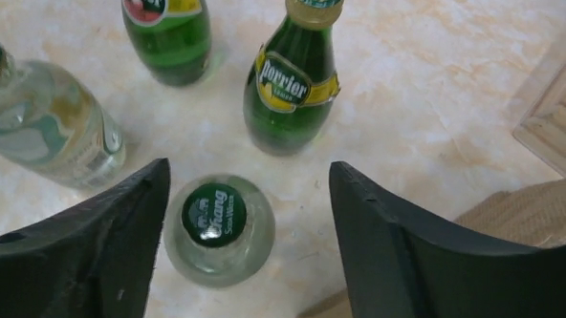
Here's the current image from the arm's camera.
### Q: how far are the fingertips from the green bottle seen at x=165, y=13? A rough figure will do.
0.15 m

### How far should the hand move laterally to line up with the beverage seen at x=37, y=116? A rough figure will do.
0.12 m to the left

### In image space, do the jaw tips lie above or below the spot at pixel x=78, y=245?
above

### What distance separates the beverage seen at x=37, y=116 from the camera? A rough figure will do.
0.20 m

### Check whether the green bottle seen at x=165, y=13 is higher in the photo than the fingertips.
yes

